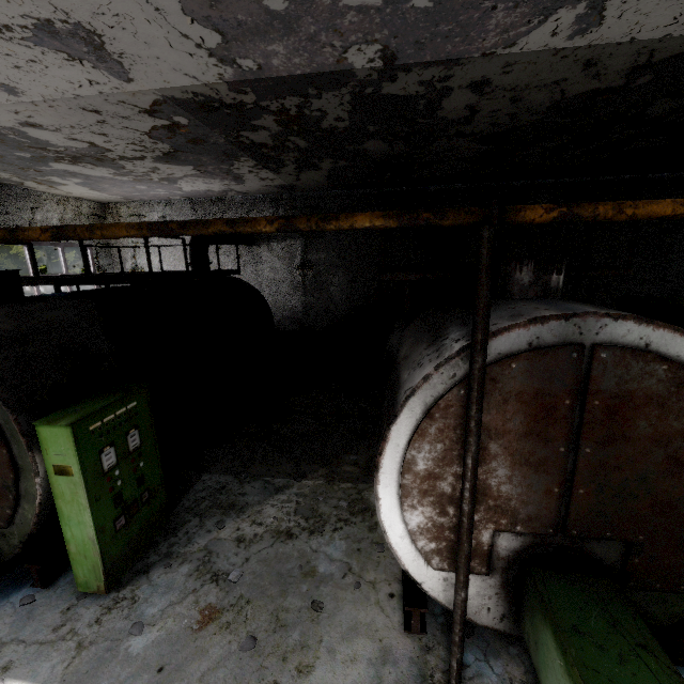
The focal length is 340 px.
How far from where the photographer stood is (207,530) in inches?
218

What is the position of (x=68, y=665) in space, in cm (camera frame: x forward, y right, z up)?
(373, -298, -352)

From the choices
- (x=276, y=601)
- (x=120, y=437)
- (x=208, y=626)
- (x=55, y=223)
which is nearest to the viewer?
(x=208, y=626)

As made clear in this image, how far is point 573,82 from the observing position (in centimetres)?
554

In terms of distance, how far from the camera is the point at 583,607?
9.49 ft

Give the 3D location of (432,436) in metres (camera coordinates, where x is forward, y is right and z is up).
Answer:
(3.30, 0.87, -0.91)

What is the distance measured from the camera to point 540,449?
3182 millimetres

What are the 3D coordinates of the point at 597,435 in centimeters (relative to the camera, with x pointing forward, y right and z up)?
(308, 231, -84)

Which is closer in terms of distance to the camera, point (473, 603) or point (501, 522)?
point (501, 522)

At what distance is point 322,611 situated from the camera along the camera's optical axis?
13.9ft

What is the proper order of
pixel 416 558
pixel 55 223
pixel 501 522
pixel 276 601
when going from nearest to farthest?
pixel 501 522, pixel 416 558, pixel 276 601, pixel 55 223

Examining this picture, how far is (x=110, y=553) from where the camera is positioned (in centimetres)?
452

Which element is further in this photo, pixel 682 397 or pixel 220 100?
pixel 220 100

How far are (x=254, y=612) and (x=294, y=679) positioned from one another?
0.91m

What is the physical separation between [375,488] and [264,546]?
2.74 metres

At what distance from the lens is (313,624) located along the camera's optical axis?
4.08 m

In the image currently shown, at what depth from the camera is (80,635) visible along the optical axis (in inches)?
158

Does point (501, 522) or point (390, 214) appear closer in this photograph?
point (390, 214)

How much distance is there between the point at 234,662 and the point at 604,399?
4.63 meters

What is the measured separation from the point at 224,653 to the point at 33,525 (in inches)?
115

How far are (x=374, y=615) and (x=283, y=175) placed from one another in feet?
37.6

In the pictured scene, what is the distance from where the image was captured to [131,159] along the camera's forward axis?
9062 millimetres

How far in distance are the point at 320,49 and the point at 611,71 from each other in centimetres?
447
